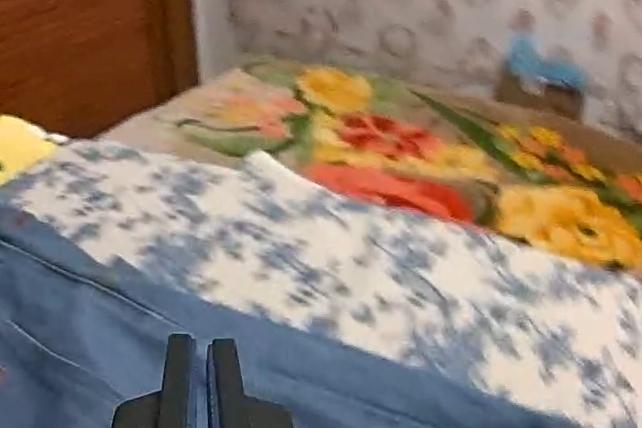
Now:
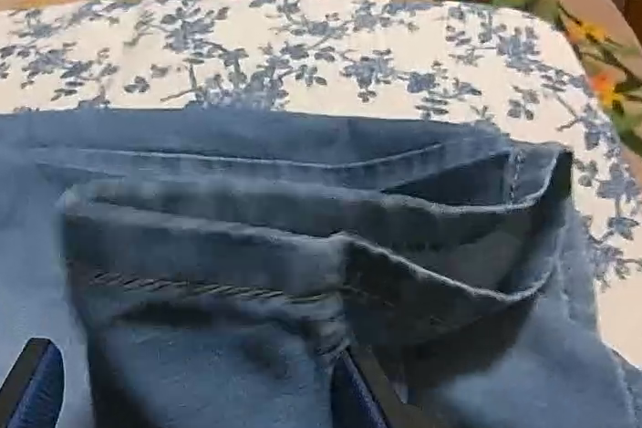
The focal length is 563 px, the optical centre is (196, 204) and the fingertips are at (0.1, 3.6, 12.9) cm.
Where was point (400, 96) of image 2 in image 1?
[572, 383]
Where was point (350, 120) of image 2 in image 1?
[535, 413]
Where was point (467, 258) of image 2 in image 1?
out of view
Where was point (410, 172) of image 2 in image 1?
out of view
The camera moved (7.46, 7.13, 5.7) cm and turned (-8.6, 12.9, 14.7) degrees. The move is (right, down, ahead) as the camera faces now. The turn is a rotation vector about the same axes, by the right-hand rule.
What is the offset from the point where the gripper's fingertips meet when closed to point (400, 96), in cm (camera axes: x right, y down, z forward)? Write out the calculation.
Same point in image 1: (572, 383)
Lens distortion: too large to triangulate
Depth by eye ≈ 29.5 cm
Right of the camera ≈ 11.4 cm
Down from the camera ≈ -6.0 cm
From the fingertips = (right, down, depth) - fingertips = (11.4, -6.0, 29.5) - (0.1, 3.6, 12.9) = (11.3, -9.6, 16.6) cm
Would the fingertips close on that exact spot? no
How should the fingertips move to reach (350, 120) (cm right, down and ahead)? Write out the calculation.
Same point in image 1: (535, 413)
Lens distortion: too large to triangulate
Depth by eye ≈ 25.9 cm
Right of the camera ≈ 7.3 cm
Down from the camera ≈ -4.0 cm
From the fingertips = (right, down, depth) - fingertips = (7.3, -4.0, 25.9) - (0.1, 3.6, 12.9) = (7.2, -7.6, 13.0) cm
Would the fingertips close on that exact spot? no
